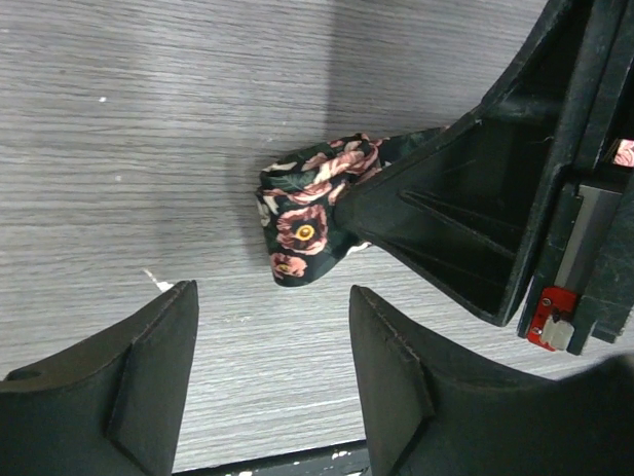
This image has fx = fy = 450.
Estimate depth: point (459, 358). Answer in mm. Point (459, 358) sits about 86 millimetres away.
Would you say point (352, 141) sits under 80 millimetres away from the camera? No
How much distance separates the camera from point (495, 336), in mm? Close to 279 millimetres.
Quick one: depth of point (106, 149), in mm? 165 millimetres from the camera.
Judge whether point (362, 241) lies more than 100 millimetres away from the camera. Yes
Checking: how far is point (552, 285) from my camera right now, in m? About 0.121 metres from the camera.
